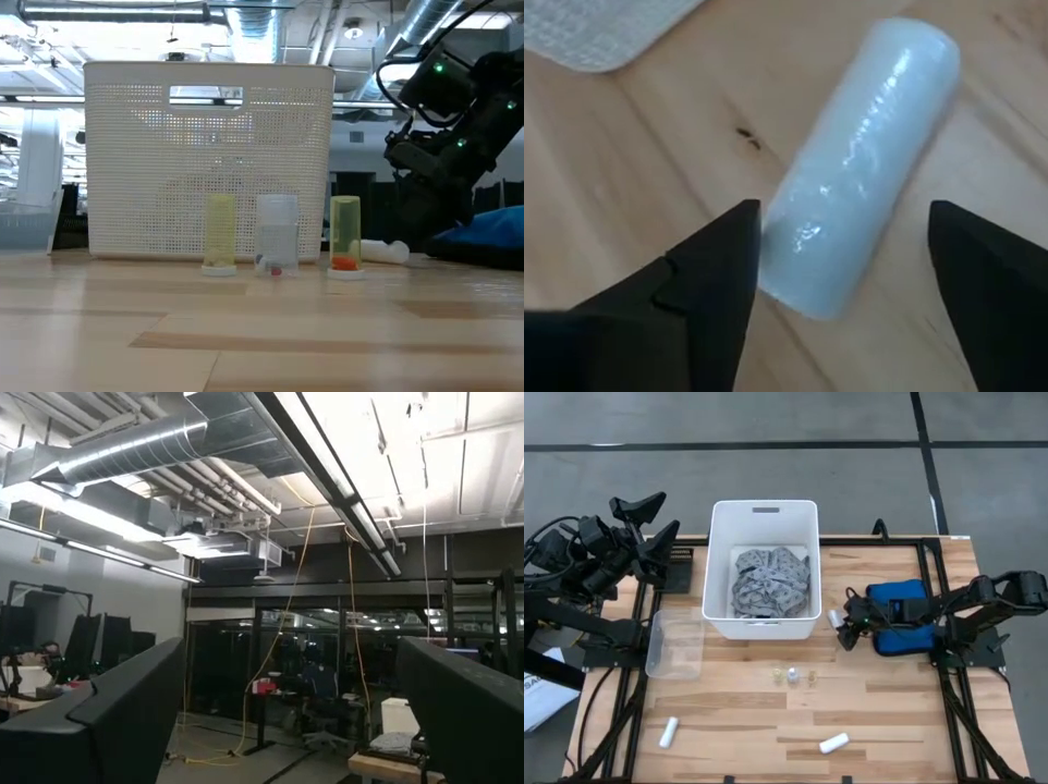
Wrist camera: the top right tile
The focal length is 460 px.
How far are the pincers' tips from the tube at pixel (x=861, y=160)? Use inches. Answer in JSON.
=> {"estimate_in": 0.7}
